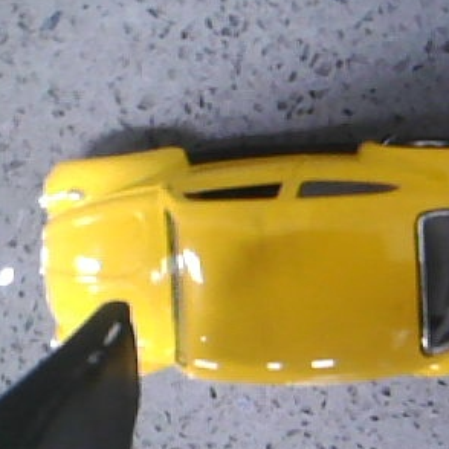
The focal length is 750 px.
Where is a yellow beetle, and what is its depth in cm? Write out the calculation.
Location: (301, 266)
Edge pixels: (288, 155), (293, 382)
Apparent size = √((293 − 288)² + (382 − 155)²) = 227 px
Physical size ≈ 4.5 cm
Depth = focal length × physical size / apparent size = 750 × 4.5 / 227 = 14.9 cm
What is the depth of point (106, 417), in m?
0.09
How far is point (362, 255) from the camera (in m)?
0.14
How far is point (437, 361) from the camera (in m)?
0.14
